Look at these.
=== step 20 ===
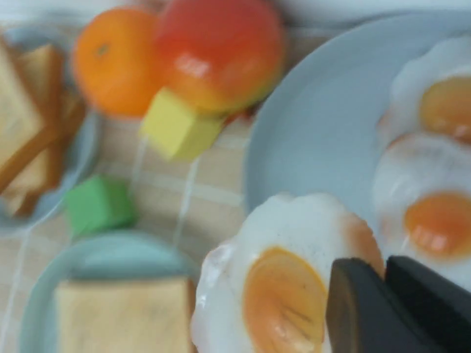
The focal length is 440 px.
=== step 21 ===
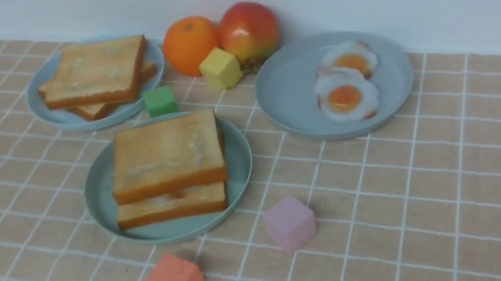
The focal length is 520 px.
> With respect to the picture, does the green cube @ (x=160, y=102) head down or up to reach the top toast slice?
down
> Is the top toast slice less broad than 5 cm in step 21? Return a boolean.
False
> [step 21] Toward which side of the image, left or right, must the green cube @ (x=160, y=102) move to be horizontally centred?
right
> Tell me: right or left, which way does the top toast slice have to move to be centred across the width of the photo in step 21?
right
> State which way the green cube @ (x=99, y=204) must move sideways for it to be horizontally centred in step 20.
right
